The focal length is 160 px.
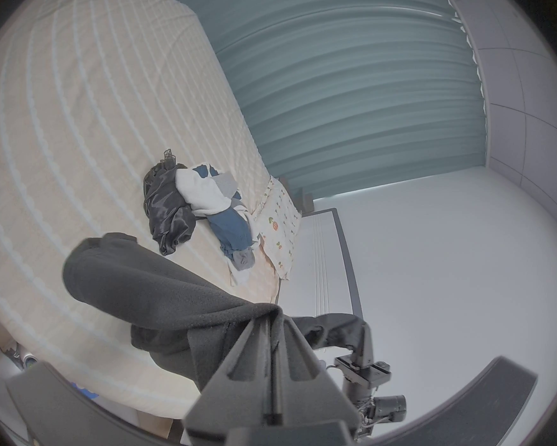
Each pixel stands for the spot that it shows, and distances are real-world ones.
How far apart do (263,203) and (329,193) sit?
0.962 metres

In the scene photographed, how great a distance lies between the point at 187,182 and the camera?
0.400m

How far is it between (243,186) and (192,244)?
47.2 cm

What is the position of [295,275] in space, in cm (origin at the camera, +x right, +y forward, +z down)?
(10.4, 96.1, 31.2)

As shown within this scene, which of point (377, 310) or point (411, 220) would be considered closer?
point (377, 310)

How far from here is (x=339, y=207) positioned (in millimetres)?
1456

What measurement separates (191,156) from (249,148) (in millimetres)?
609

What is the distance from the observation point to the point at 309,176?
1.647 metres

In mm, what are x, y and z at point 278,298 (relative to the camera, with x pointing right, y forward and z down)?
(1, 860, 418)

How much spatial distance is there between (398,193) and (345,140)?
68.9cm

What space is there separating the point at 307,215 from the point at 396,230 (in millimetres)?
741

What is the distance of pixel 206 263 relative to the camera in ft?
1.603

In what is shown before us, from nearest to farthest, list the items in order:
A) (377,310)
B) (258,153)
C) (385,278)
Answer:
(377,310), (385,278), (258,153)

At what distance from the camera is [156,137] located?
1.240 feet

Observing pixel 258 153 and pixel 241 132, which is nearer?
pixel 241 132

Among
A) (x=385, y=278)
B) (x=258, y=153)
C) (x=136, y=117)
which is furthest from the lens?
(x=258, y=153)

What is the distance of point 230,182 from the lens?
589mm

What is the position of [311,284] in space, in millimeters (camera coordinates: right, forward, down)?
(186, 868, 339)

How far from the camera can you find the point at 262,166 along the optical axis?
1216 millimetres

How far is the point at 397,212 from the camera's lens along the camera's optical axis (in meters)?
1.123

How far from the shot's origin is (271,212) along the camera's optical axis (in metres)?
0.925

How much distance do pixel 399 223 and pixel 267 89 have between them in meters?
1.504

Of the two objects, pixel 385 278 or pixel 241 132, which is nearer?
pixel 385 278
